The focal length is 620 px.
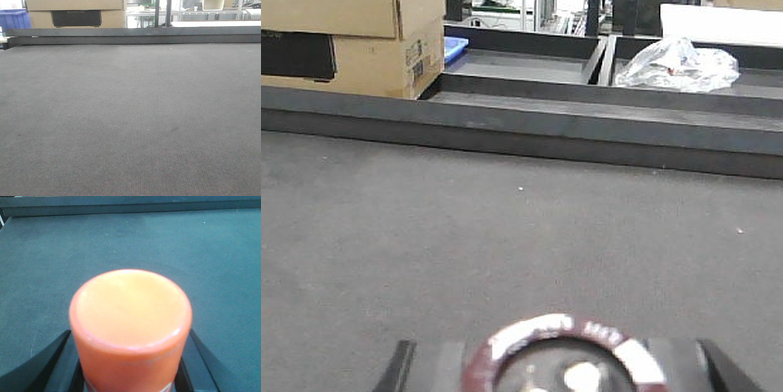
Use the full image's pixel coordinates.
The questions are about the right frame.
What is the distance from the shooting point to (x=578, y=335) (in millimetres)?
96

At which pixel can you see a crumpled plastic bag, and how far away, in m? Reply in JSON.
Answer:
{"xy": [673, 63], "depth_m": 1.615}

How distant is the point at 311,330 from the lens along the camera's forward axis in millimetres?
619

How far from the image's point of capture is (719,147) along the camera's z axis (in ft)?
3.070

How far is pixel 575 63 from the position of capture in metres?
1.833

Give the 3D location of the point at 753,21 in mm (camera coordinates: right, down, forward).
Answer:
(847, -641, 2288)

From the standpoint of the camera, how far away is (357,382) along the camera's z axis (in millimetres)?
556

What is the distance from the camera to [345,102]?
3.352 ft

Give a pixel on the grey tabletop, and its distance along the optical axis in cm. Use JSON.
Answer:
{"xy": [315, 249], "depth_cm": 75.3}

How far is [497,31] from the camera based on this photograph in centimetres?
193.9

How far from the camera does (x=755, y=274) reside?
713 millimetres

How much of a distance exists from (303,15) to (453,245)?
1.580ft

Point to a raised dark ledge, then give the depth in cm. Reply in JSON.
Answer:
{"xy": [529, 123], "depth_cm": 97.8}

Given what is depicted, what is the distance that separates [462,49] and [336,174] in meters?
1.070

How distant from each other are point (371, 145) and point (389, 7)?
0.217 meters

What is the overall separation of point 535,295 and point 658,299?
0.441 feet

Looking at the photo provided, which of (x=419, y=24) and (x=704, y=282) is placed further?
(x=419, y=24)

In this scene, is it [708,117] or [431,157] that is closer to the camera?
[431,157]

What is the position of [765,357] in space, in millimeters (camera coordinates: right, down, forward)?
(234, 155, 589)

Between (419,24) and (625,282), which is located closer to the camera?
(625,282)
